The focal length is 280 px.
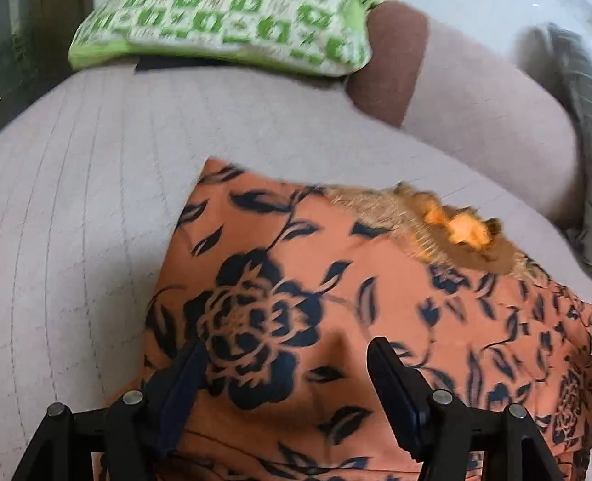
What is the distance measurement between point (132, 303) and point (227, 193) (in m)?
0.097

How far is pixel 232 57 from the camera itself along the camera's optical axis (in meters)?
0.338

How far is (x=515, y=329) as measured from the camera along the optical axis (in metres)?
0.187

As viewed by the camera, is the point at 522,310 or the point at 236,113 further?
the point at 236,113

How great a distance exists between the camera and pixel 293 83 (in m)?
0.400

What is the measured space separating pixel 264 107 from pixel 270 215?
229 mm

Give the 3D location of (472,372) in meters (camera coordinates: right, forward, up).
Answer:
(0.125, 0.155, -0.088)

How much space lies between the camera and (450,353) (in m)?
0.161

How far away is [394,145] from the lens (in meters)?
0.393

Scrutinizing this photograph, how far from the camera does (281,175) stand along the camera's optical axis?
0.897 feet

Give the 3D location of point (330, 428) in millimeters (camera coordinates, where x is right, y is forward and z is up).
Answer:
(18, 115, -91)

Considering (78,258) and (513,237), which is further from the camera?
(513,237)

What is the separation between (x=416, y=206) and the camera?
0.253 meters

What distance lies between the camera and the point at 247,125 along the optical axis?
30.9 cm

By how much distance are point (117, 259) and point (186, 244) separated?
0.066 metres

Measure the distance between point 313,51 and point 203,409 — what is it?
1.256 ft

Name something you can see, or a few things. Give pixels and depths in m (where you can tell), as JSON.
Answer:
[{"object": "bed", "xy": [34, 237]}, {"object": "orange flowered garment", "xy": [333, 320], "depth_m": 0.149}]

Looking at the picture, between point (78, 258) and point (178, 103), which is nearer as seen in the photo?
point (78, 258)
